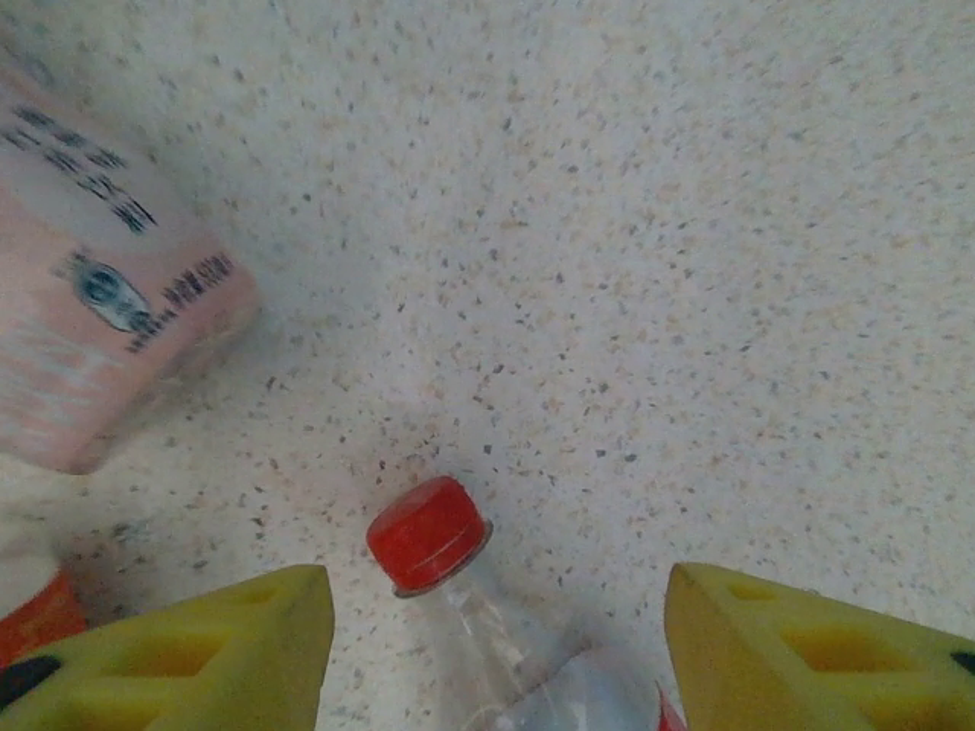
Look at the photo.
Q1. The red bottle cap at (431, 532) is the target. Does the pink bottle at (124, 293) need to go farther from the camera or closer to it to reach it? Answer with one word.
A1. farther

Q2. If the gripper heads right from where it is now, is it moving toward the pink bottle at (124, 293)? True or false?
A2. false

Q3. quick one: in the image, would the pink bottle at (124, 293) go down or up to get to the red bottle cap at (431, 532)?
A3. down

Q4. From the camera's view, does the pink bottle at (124, 293) sit to the right or to the left of the red bottle cap at (431, 532)?
A4. left

Q5. Taking the pink bottle at (124, 293) as the reference, is the red-capped bottle at (523, 669) farther or closer from the camera's point of view?
A5. farther

Q6. Compared with the red-capped bottle at (523, 669), is the pink bottle at (124, 293) on the right or the left in the picture?
A6. left

